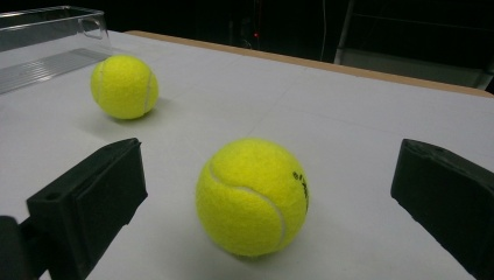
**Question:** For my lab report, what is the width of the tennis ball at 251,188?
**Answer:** 2.3 in.

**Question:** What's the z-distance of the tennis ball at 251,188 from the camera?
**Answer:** 4.7 in.

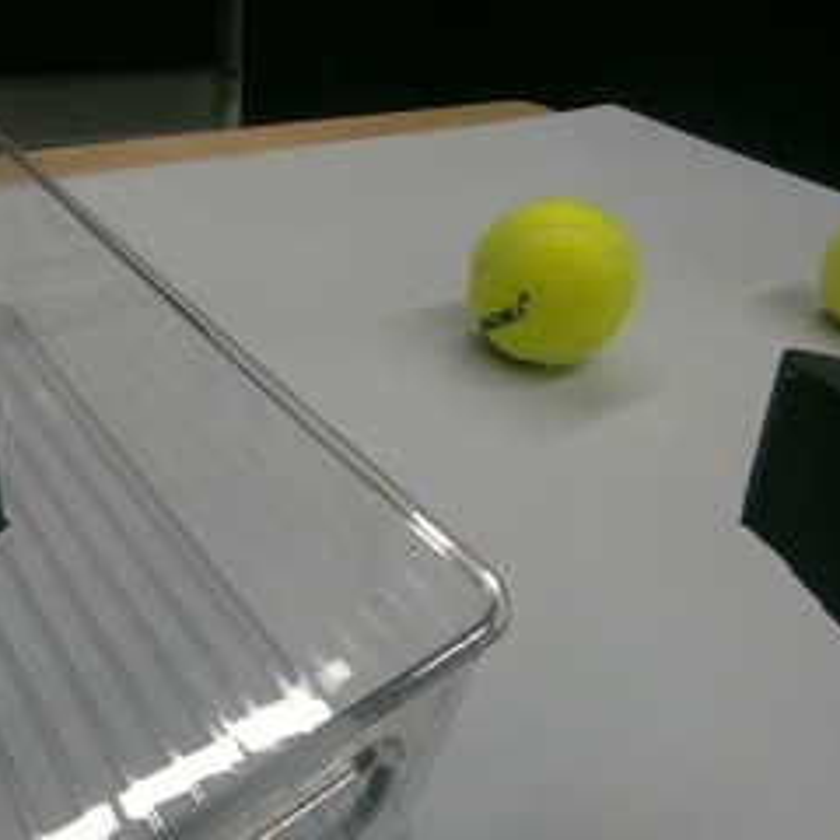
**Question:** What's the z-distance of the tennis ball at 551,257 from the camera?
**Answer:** 11.2 in.

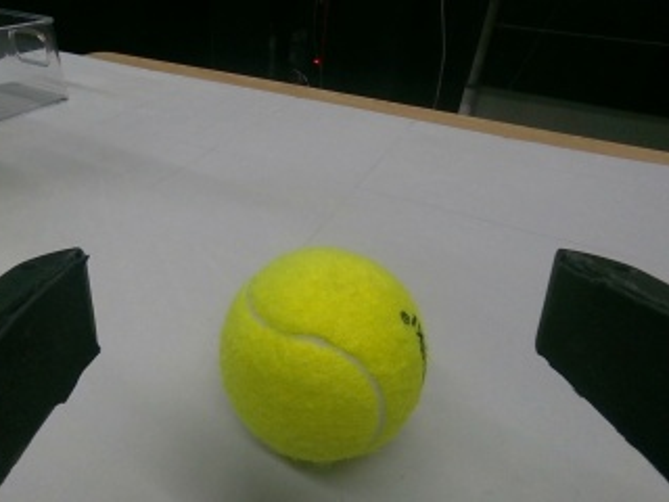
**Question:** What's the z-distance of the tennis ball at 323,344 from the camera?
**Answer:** 4.6 in.

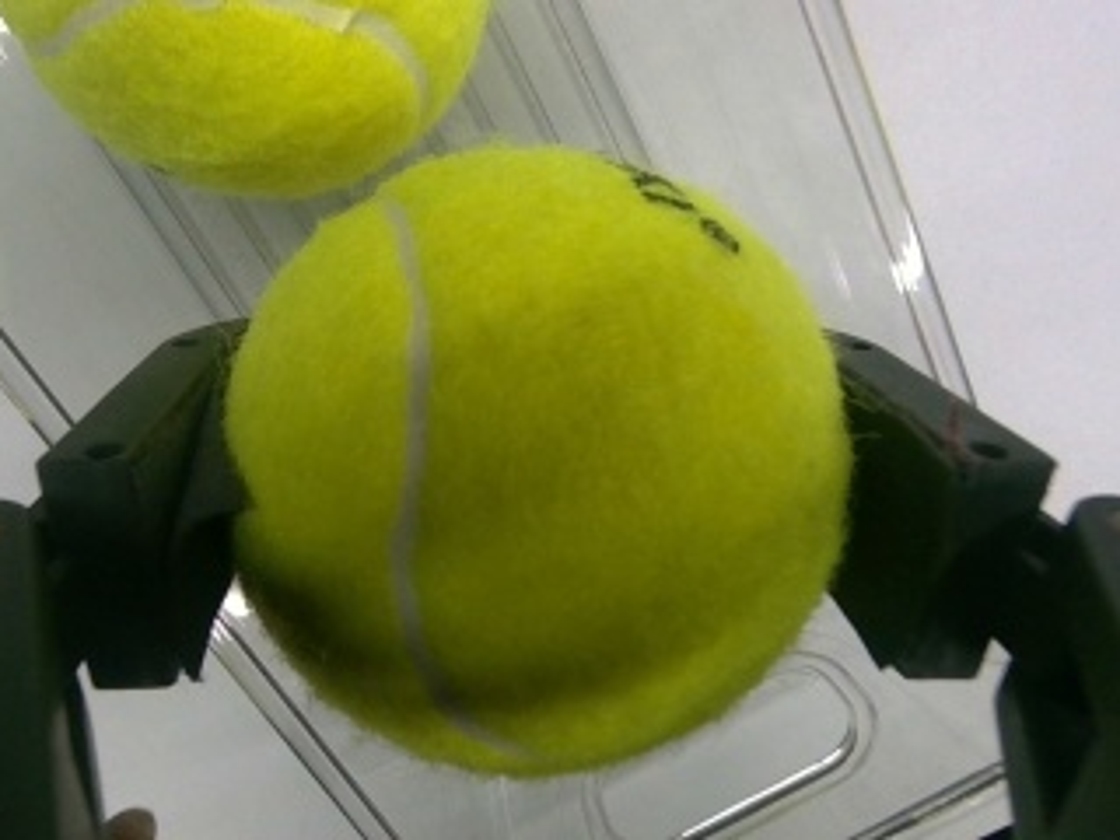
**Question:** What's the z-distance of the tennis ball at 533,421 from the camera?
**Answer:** 2.6 in.

